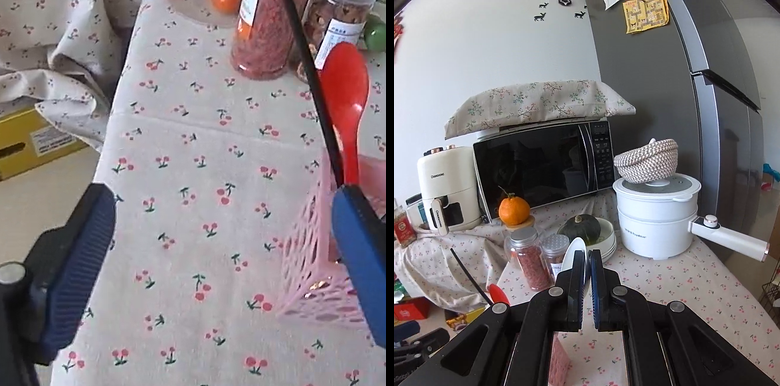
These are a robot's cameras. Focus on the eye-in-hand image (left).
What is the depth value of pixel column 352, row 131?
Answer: about 19.8 cm
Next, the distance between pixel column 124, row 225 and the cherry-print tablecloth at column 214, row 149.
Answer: about 9.8 cm
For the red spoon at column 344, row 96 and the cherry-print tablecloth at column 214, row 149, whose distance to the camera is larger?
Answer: the cherry-print tablecloth
